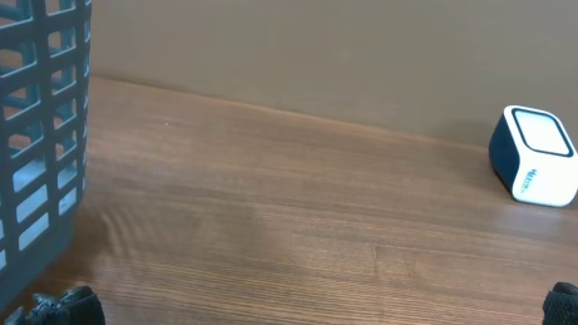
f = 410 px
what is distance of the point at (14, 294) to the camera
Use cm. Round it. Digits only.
28
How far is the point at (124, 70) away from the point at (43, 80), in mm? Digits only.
413
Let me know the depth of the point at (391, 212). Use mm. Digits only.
435
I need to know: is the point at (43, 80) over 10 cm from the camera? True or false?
True
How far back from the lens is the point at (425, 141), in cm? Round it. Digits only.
61
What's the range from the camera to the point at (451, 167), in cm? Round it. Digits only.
55
